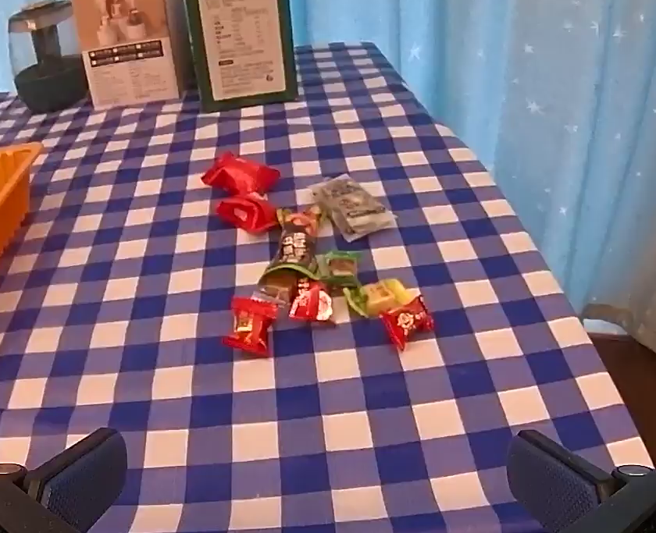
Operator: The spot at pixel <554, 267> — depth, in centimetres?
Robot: 118.8 centimetres
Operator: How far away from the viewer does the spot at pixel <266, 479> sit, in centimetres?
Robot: 31.8 centimetres
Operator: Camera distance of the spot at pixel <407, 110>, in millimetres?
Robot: 688 millimetres
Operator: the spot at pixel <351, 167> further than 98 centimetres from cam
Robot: no
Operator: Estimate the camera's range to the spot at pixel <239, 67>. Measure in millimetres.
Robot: 702 millimetres
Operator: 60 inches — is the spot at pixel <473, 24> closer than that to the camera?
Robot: yes
